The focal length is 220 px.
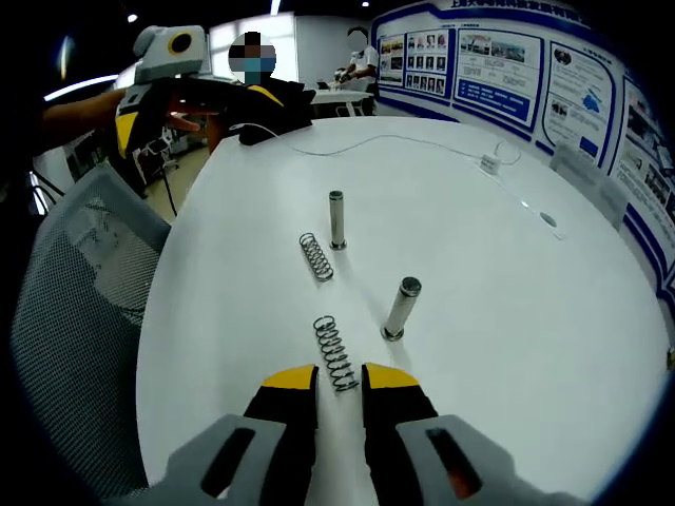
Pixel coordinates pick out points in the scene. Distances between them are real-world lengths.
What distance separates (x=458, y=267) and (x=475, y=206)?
0.458ft

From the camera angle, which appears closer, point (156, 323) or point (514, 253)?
point (156, 323)

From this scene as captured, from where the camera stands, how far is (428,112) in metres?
2.54

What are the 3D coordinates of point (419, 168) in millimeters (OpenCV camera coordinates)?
(137, -162, 351)

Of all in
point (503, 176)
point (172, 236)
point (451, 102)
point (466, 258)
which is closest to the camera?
point (466, 258)

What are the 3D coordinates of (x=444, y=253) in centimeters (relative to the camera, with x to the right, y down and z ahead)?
(10.4, -0.7, 20.7)

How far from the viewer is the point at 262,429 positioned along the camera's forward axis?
0.173ft

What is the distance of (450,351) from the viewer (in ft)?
0.46

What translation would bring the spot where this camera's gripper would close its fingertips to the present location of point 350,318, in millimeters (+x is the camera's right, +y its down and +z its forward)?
(3, -18, 36)

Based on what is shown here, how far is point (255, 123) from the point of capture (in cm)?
45.4

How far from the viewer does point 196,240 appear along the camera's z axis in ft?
0.75

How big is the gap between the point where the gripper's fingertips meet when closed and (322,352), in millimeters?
25

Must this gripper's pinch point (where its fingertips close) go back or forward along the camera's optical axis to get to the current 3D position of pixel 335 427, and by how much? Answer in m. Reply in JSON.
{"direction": "back", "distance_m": 0.018}

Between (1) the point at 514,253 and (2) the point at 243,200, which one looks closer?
(1) the point at 514,253

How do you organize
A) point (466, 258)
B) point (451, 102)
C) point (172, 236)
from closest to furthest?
point (466, 258)
point (172, 236)
point (451, 102)

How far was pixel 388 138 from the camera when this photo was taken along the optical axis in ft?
1.57

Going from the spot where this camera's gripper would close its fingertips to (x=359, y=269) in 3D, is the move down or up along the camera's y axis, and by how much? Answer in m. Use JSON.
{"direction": "up", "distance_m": 0.054}

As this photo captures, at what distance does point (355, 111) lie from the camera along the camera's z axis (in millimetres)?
2026

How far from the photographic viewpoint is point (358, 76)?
193.3 cm

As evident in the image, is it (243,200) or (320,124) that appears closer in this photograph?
(243,200)

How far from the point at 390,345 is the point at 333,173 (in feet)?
0.89

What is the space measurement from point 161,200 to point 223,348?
2.94 meters

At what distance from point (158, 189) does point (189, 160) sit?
0.96m

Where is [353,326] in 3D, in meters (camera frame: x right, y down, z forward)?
(0.009, 0.048, 0.157)

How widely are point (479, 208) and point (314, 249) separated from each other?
0.24 metres

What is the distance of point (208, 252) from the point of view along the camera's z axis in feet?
0.70

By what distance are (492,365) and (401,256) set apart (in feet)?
0.42
